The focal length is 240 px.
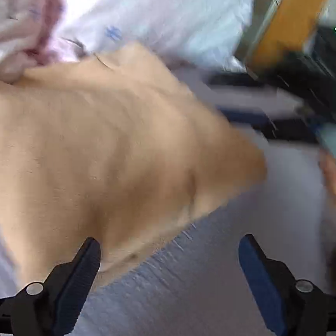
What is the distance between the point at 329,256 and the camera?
0.731ft

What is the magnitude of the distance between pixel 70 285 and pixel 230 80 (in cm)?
19.1

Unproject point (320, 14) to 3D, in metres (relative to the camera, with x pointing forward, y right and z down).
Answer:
(1.201, 1.087, -1.128)

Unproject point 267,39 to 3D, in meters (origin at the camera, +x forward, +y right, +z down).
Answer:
(1.544, 0.763, -1.006)

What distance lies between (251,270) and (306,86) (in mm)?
150

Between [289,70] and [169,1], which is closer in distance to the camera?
[289,70]

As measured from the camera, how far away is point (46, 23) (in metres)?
0.245

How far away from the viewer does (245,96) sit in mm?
443

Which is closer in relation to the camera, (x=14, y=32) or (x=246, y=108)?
(x=14, y=32)

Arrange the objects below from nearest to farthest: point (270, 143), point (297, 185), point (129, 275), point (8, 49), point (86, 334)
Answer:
1. point (86, 334)
2. point (129, 275)
3. point (8, 49)
4. point (297, 185)
5. point (270, 143)

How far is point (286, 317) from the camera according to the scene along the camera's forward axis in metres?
0.059

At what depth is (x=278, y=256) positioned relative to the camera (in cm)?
20.0

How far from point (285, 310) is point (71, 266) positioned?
0.081 meters

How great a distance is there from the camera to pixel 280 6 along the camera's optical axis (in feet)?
4.366

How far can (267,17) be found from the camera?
144.5 cm

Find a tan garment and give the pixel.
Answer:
(101, 158)

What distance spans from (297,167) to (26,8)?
43.8cm

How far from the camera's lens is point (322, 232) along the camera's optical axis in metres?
0.249
